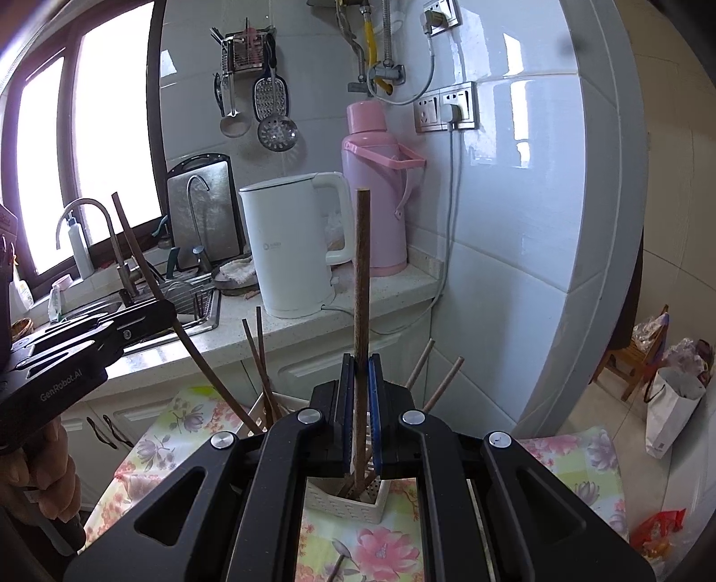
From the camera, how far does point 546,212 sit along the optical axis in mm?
313

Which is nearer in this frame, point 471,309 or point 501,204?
point 501,204

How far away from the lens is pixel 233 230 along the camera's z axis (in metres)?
0.821

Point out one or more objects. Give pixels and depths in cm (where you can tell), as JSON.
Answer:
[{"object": "tiled pillar", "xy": [537, 223], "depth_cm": 33.5}, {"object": "white perforated utensil basket", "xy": [344, 497]}, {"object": "upright chopstick", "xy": [361, 278], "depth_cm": 10.7}, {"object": "spoon", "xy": [339, 553]}]

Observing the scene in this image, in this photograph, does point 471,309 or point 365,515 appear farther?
point 471,309

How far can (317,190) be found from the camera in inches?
18.20

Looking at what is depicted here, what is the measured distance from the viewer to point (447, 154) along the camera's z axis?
1.514 ft

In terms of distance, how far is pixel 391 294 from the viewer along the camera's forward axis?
0.565m

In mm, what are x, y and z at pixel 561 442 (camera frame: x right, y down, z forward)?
(316, 229, 298)

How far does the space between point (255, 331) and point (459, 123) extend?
1.740 feet

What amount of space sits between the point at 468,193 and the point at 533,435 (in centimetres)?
68.2

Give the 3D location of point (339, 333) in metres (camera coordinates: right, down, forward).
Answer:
(-0.042, 0.077, 0.570)

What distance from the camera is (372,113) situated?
0.489 metres

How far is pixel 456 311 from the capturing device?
58.0 cm

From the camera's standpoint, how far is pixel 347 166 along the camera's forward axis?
0.550 m

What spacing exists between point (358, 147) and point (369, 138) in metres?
0.037

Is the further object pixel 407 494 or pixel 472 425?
pixel 472 425

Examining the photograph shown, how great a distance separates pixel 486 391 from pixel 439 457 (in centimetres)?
57.0
